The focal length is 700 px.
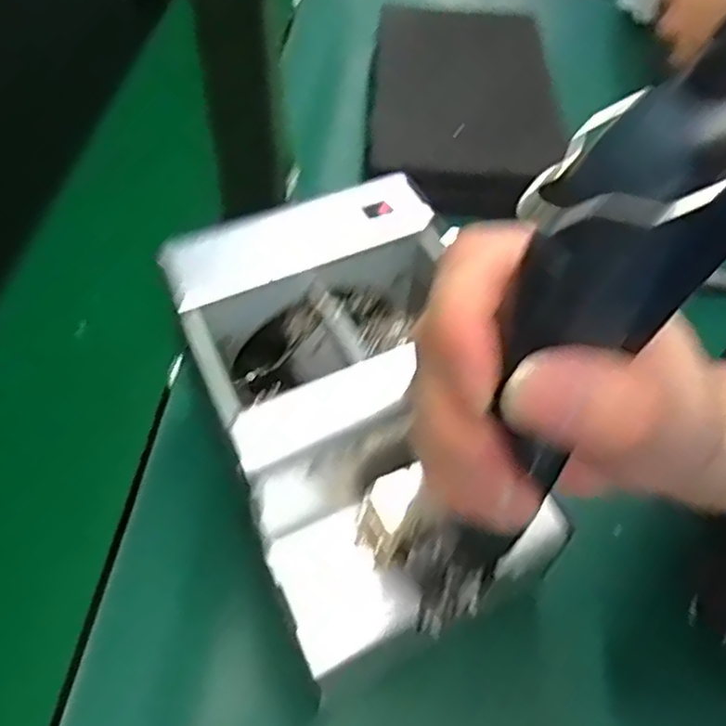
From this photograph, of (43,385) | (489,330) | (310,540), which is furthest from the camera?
(43,385)

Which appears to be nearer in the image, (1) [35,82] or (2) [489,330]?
(2) [489,330]

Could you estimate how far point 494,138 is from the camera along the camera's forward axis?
0.553 meters

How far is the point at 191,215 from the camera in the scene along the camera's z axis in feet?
1.912

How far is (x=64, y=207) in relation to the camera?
22.35 inches

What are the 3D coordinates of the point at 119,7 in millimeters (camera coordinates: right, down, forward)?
(-194, -283, 538)

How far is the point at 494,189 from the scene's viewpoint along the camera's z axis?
517 mm

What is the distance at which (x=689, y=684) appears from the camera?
352 mm

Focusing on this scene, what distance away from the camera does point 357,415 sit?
0.885 ft

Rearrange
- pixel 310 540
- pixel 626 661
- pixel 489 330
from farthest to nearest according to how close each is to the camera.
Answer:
pixel 626 661, pixel 310 540, pixel 489 330

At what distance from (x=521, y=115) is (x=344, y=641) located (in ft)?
1.468

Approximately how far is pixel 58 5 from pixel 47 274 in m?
0.210

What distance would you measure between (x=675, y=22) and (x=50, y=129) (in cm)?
49.7

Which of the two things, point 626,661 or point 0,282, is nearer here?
point 626,661

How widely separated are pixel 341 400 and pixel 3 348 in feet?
1.223

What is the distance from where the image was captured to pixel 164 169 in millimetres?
576

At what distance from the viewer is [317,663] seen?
287 millimetres

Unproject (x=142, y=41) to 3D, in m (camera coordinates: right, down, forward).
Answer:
(-0.179, -0.262, 0.553)

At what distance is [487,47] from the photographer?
62.3 centimetres

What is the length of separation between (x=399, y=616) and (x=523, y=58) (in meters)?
0.503

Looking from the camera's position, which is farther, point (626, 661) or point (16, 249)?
point (16, 249)

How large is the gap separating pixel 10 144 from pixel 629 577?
537 mm

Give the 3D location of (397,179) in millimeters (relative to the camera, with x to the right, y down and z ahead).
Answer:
(18, -92, 341)
